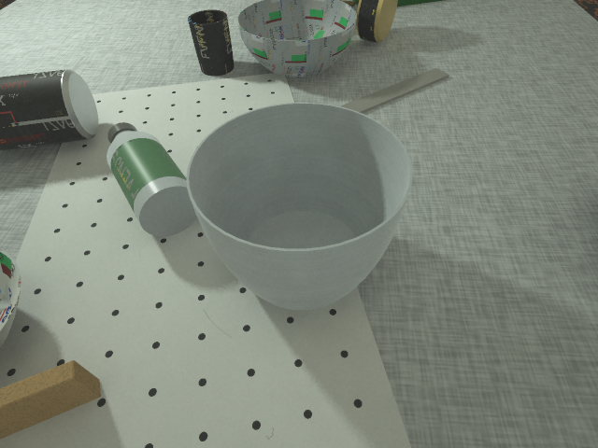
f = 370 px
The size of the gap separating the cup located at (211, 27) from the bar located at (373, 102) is 6.7 inches.
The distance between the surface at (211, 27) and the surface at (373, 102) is 9.0 inches.
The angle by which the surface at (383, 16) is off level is 89 deg.
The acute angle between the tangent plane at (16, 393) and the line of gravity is 90 deg.
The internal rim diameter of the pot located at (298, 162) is 5.4 inches.
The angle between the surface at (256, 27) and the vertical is 24 deg.
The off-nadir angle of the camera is 41 deg.
